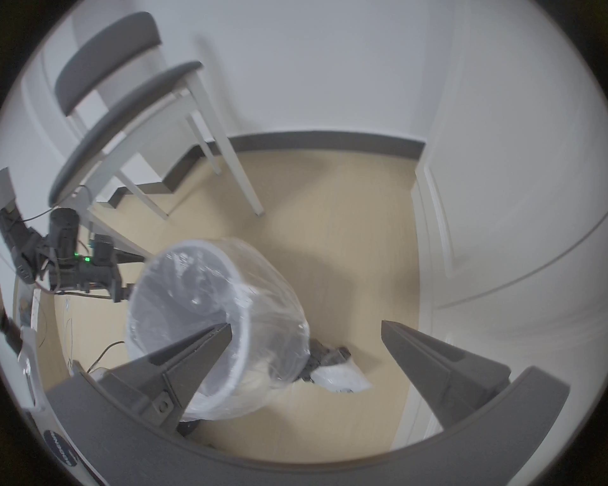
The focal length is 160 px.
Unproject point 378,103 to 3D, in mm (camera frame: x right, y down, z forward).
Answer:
(256, -480, 432)

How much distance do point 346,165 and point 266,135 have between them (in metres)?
0.379

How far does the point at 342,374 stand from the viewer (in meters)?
0.241

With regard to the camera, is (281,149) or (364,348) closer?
(364,348)

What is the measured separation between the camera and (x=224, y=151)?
0.324 metres

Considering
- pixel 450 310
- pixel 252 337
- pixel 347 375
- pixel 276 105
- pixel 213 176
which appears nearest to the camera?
pixel 252 337

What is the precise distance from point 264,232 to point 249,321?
14.21 inches

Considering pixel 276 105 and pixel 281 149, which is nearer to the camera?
pixel 276 105

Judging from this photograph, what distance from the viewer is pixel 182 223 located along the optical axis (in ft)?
1.862

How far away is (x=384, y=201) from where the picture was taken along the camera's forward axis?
0.488 meters

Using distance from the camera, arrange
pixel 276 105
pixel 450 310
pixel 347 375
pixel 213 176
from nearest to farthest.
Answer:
pixel 450 310
pixel 347 375
pixel 276 105
pixel 213 176

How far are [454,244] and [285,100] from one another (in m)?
0.687

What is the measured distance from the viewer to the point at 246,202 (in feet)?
1.848

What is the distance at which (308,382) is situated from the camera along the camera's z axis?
0.958ft

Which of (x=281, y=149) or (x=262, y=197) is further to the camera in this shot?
(x=281, y=149)

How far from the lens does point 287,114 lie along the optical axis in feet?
1.787

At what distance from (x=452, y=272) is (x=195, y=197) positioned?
0.874 meters

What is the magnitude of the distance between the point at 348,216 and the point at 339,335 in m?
0.324

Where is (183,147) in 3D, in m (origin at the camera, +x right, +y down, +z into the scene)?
(-0.646, -0.506, 0.673)

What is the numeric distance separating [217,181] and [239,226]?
1.019ft

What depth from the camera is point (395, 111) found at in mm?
436

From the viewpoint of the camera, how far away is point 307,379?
0.904 ft

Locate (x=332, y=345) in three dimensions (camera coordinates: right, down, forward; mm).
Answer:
(61, 228, 328)
